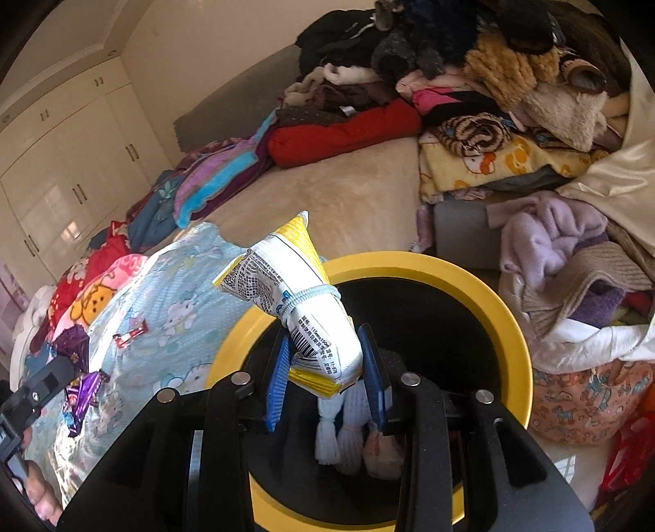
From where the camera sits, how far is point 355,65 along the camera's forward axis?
0.65m

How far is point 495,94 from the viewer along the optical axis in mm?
402

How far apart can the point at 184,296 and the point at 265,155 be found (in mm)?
640

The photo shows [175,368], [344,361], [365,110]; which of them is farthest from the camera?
[365,110]

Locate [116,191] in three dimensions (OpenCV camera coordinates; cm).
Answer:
(-234.8, -87.3, 198.6)

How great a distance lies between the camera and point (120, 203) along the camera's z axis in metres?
2.06

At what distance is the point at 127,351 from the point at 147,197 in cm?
126.2

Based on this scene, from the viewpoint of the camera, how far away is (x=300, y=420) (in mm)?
297

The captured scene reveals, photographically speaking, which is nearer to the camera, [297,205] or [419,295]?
[419,295]

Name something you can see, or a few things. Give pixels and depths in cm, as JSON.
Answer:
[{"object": "white-and-yellow snack bag", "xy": [311, 323], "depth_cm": 10.0}]

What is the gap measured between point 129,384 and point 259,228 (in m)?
0.39

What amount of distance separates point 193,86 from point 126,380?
2.47m

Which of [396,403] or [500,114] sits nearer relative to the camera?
[396,403]

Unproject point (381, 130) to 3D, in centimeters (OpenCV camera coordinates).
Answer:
(16.9, -41.8, 66.5)

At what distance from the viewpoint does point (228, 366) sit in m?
0.22

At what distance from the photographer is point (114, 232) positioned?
32.62 inches

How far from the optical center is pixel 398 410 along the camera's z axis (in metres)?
0.07

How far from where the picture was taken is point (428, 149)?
647 mm
